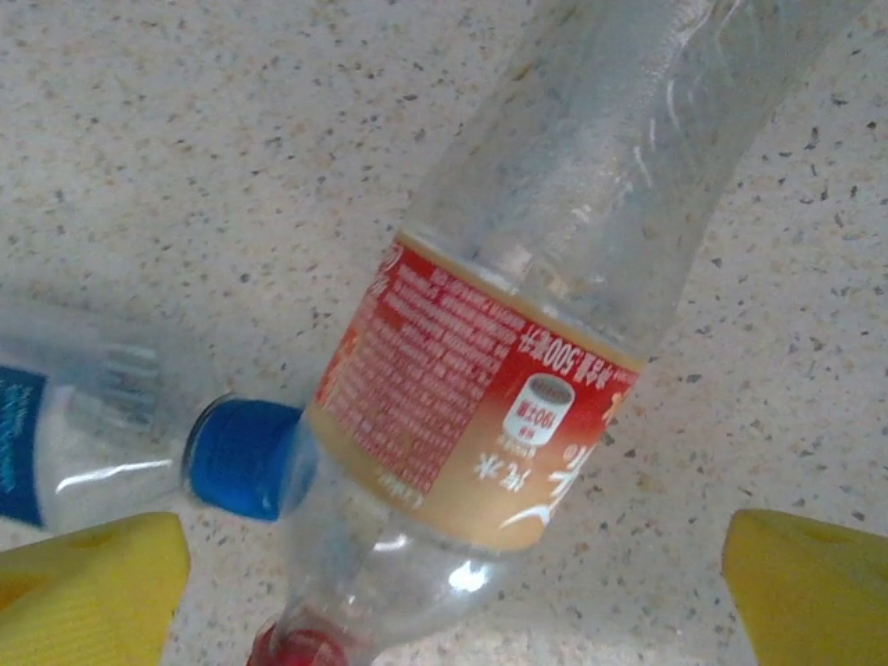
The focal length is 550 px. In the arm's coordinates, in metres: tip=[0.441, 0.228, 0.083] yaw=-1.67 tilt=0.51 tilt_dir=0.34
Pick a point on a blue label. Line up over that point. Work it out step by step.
Blue label: pixel (20, 387)
Where the gripper would land: (463, 525)
Error right in the picture ~ -0.108 m
Error up in the picture ~ 0.024 m
Picture right, in the arm's axes = (cos(yaw), sin(yaw)) = (cos(-1.67), sin(-1.67)) = (-0.099, -0.995)
Picture up, in the arm's axes = (-sin(yaw), cos(yaw)) = (0.995, -0.099)
Move = error right * picture right + error up * picture up = -0.108 * (-0.099, -0.995) + 0.024 * (0.995, -0.099) = (0.035, 0.105) m
New position = tip + move = (0.441, 0.228) + (0.035, 0.105) = (0.476, 0.333) m
Length of the move = sqrt(0.035**2 + 0.105**2) = 0.111 m
Already lined up (within 0.02 m)? 0.111 >= 0.02, so no
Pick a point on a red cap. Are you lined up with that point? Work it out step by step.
Red cap: pixel (303, 645)
Where the gripper would land: (463, 525)
Error right in the picture ~ -0.047 m
Error up in the picture ~ -0.042 m
Picture right, in the arm's axes = (cos(yaw), sin(yaw)) = (cos(-1.67), sin(-1.67)) = (-0.099, -0.995)
Picture up, in the arm's axes = (-sin(yaw), cos(yaw)) = (0.995, -0.099)
Move = error right * picture right + error up * picture up = -0.047 * (-0.099, -0.995) + (-0.042) * (0.995, -0.099) = (-0.037, 0.051) m
New position = tip + move = (0.441, 0.228) + (-0.037, 0.051) = (0.404, 0.279) m
Length of the move = sqrt((-0.037)**2 + 0.051**2) = 0.063 m
Lined up (within 0.02 m)? 0.063 >= 0.02, so no
